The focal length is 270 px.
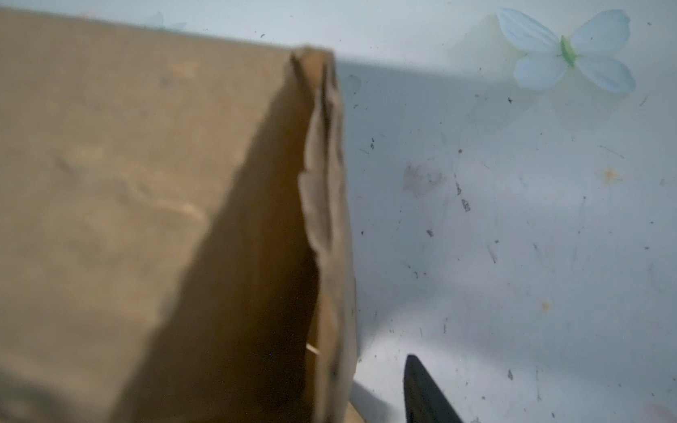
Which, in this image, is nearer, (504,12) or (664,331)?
(664,331)

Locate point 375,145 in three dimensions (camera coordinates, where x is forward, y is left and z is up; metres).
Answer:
(0.216, -0.029, 0.048)

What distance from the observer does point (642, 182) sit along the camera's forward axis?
0.190 metres

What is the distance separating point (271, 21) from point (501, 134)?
23.1cm

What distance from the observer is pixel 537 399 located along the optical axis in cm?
15.7

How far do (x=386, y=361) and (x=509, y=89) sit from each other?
217 mm

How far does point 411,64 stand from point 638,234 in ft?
0.655

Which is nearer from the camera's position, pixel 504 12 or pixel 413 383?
pixel 413 383

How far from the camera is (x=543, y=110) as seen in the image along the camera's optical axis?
21.3 cm

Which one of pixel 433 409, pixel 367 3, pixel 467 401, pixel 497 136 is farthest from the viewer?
pixel 367 3

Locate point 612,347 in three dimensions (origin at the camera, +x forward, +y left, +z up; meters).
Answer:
(0.161, -0.165, -0.077)

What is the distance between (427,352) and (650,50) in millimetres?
291

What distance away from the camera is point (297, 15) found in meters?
0.268

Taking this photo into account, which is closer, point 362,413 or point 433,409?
point 433,409

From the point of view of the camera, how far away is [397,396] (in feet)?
0.536

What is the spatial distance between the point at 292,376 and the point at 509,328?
0.465 feet

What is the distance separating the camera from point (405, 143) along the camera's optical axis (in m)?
0.215

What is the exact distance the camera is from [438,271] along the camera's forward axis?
18.3cm

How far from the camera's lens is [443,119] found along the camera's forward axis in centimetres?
21.9

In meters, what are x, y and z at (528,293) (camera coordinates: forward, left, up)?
(0.174, -0.122, -0.050)

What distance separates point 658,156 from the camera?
0.639 feet

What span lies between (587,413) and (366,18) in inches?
12.57

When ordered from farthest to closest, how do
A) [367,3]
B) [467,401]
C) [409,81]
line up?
[367,3], [409,81], [467,401]
